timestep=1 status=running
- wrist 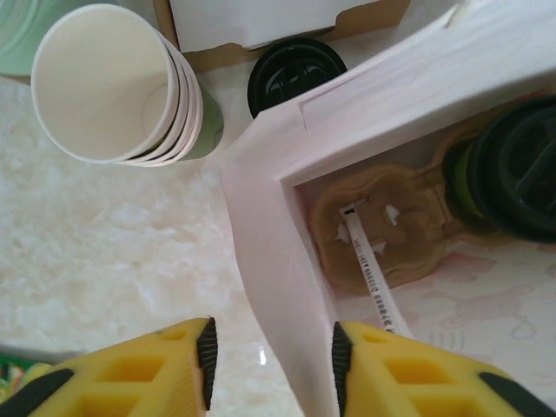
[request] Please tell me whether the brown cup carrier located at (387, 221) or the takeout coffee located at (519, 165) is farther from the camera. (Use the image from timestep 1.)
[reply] brown cup carrier
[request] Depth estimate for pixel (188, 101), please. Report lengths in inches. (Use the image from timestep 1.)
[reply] 8.5
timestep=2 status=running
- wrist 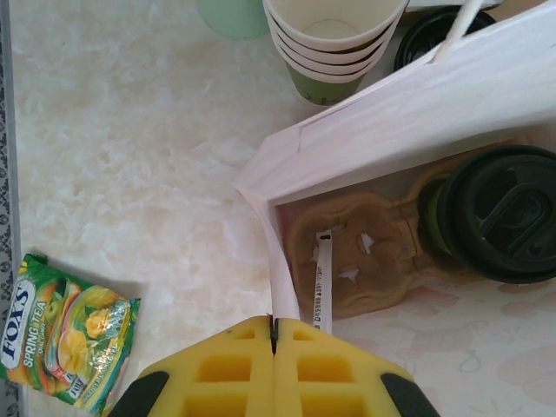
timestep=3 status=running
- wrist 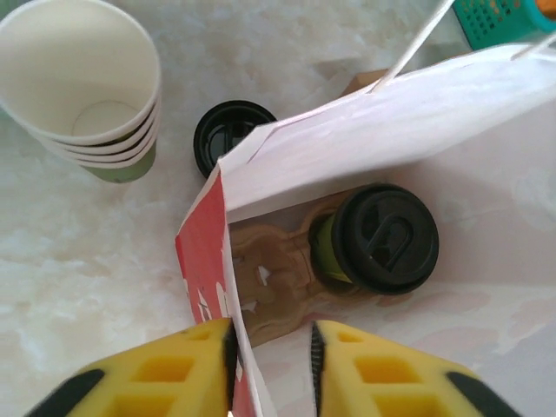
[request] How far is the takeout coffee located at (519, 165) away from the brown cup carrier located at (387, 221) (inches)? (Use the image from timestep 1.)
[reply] 5.3
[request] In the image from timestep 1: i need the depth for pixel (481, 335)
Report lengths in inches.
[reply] 7.1
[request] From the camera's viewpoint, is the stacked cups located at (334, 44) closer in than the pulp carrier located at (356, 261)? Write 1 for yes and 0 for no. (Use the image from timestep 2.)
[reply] 1
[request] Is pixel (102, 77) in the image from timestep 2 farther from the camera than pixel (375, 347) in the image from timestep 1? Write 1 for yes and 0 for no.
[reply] 1
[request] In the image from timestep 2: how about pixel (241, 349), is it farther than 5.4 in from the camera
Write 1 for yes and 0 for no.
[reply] 0
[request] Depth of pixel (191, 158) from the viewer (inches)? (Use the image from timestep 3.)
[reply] 14.0
